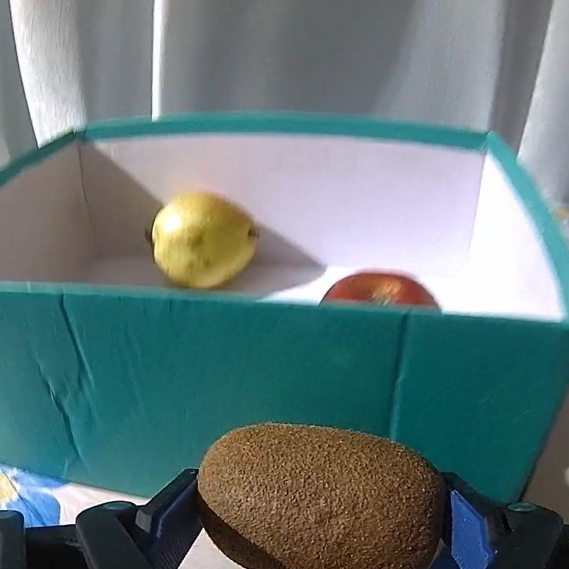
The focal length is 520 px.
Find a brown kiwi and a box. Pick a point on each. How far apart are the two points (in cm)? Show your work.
Brown kiwi: at (322, 506), depth ≈ 11.3 cm
Box: at (171, 376), depth ≈ 16.1 cm
Offset across the image ≈ 5.4 cm
Depth offset = 16.1 - 11.3 = 4.8 cm
Distance = √(offset across the image² + depth offset²) = √(5.4² + 4.8²) = 7.2 cm
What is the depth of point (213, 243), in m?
0.308
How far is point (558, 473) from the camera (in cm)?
22.6
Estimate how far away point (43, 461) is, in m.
0.211
